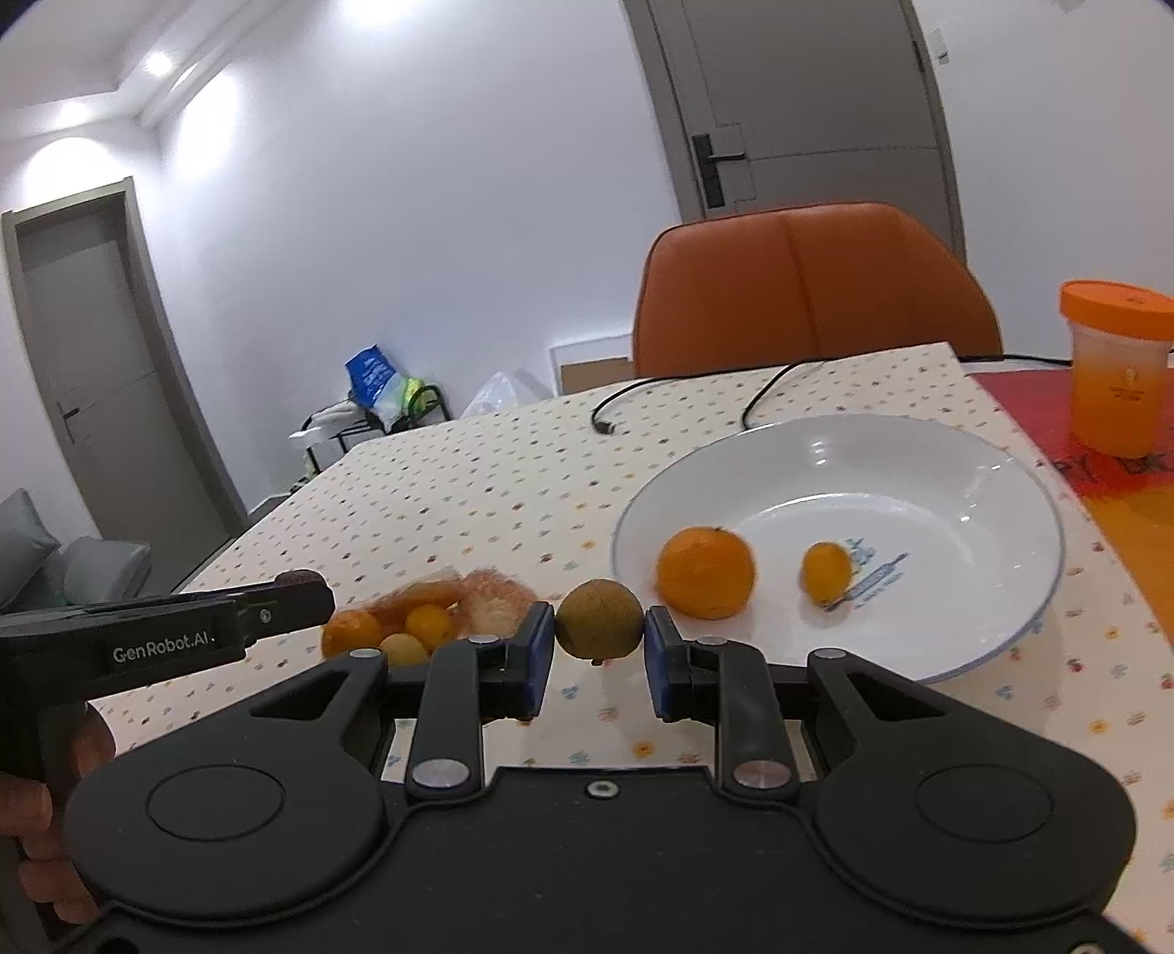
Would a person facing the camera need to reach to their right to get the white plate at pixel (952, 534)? No
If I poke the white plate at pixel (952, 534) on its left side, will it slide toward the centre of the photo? No
